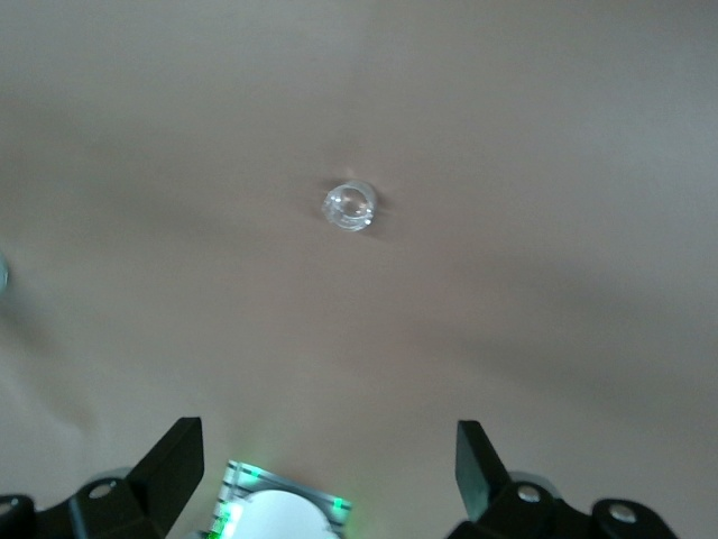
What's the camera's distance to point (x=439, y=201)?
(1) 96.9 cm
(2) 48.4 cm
2
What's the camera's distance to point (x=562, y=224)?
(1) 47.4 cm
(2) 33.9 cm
1
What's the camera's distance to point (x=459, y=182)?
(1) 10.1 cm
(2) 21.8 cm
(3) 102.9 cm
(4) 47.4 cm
4
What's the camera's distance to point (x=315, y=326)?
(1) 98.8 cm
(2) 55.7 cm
2
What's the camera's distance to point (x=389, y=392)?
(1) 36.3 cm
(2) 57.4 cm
2
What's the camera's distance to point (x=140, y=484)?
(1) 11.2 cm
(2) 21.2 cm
1
